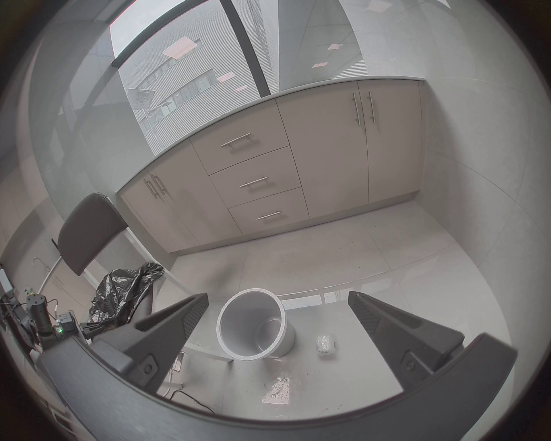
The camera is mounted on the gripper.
1. Compare point (x=350, y=104) with point (x=250, y=226): which one is closer to the camera? Tell me briefly.
point (x=350, y=104)
2. If I'm looking through this camera, how far away is point (x=400, y=233)? Tell me briefly.
Maybe 27.5 in.
3. Which is farther from the spot the photo was taken from, point (x=157, y=177) or point (x=401, y=155)? Tell me briefly.
Point (x=157, y=177) is deeper.
4. What is the distance between the camera and point (x=307, y=289)? Tell me briefly.
The camera is 26.3 in from point (x=307, y=289).
5. From where this photo was taken, how far away is point (x=246, y=164)? Tell me briefly.
It's roughly 27.6 in from the lens.
6. Please estimate how far point (x=246, y=164) lies from point (x=350, y=104). Tell me briefly.
roughly 22.2 in
